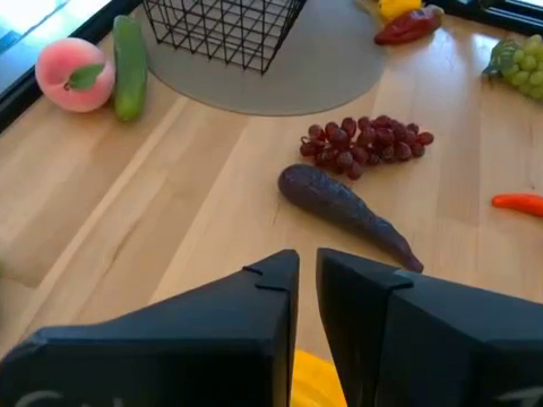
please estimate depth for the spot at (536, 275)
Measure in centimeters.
37.3 centimeters
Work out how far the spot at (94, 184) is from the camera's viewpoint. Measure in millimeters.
372 millimeters
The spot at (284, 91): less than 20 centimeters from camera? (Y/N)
N
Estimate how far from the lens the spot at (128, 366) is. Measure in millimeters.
38 millimeters
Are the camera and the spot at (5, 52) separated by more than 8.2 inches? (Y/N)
Y
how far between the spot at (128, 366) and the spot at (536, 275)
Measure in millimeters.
445 millimeters
